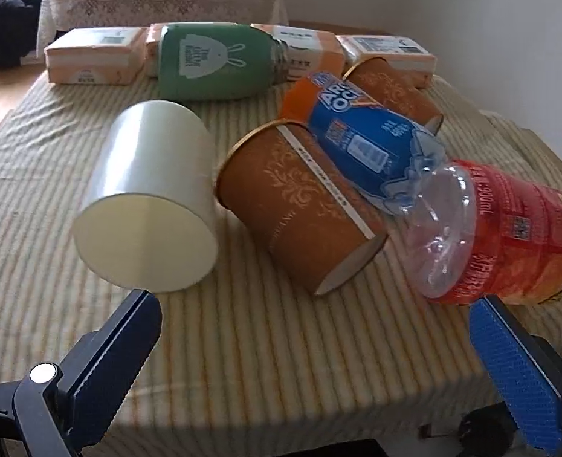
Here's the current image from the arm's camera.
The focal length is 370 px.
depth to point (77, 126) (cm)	30.4
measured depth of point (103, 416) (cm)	7.6
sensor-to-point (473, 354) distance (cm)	19.5
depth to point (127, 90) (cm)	35.8
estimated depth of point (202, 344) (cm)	18.8
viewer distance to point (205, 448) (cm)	17.0
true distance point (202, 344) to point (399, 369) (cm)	10.6
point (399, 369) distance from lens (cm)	18.8
